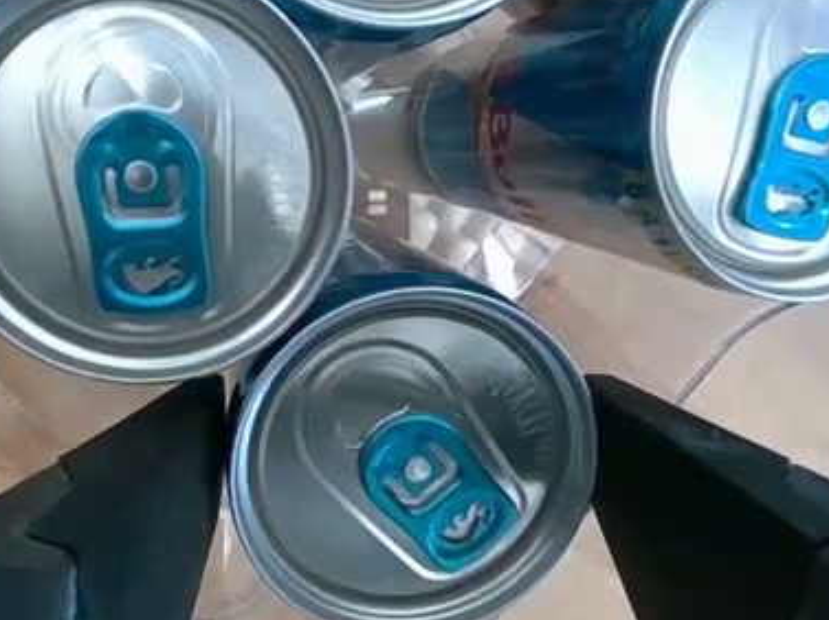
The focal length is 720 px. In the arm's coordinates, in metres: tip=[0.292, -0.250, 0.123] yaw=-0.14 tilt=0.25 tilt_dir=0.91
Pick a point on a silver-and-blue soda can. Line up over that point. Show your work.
Silver-and-blue soda can: at (726, 119)
Going straight down, the gripper lands at: (402, 404)
Offset right in the picture ~ 0.039 m
Offset up in the picture ~ 0.042 m
Picture right, in the arm's axes = (cos(yaw), sin(yaw)) = (cos(-0.14), sin(-0.14)) = (0.990, -0.140)
Picture up, in the arm's axes = (-sin(yaw), cos(yaw)) = (0.140, 0.990)
Move = offset right * picture right + offset up * picture up = 0.039 * (0.990, -0.140) + 0.042 * (0.140, 0.990) = (0.044, 0.036) m
Target = tip + move = (0.292, -0.250) + (0.044, 0.036) = (0.336, -0.214) m
Length of the move = sqrt(0.044**2 + 0.036**2) = 0.057 m
Lined up before the move (within 0.02 m)? 0.057 >= 0.02, so no
